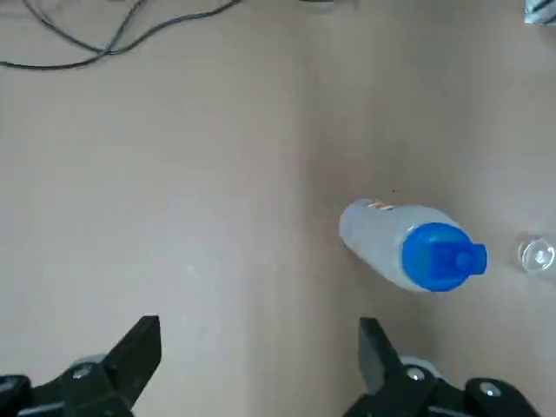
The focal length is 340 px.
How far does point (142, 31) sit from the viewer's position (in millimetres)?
514

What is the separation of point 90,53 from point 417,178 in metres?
0.547

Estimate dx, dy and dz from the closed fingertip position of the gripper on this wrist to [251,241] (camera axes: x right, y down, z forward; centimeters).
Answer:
(-3.6, -0.6, 38.5)

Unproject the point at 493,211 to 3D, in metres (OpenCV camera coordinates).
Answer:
(0.350, -0.003, 0.547)

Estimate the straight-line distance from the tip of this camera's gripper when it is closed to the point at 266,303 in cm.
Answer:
40.4

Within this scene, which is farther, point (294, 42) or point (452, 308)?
point (452, 308)

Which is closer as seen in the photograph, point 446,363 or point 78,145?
point 78,145

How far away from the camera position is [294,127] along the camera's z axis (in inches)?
20.88

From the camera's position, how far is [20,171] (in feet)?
1.713

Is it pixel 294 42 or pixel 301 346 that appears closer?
pixel 294 42

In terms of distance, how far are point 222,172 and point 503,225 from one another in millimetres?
465

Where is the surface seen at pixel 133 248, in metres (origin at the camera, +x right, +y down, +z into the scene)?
(-0.233, 0.055, 0.536)

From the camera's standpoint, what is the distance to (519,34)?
1.730ft

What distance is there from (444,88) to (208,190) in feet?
1.336

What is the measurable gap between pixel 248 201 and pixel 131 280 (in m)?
0.226

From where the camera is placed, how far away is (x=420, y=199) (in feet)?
1.782

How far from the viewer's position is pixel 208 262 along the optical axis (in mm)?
541

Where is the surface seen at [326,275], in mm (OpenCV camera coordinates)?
(76, 102, 548)

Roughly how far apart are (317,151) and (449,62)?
25.2 centimetres

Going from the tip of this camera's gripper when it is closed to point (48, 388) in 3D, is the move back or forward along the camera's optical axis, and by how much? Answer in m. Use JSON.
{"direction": "back", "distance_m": 0.058}

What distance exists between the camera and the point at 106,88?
51.8 centimetres

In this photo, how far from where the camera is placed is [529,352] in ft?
1.855

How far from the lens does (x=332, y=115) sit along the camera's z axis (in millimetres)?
531

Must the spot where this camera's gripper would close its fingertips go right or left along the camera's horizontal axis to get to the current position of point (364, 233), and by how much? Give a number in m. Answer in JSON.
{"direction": "right", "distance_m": 0.113}

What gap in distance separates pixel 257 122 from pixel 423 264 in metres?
0.338
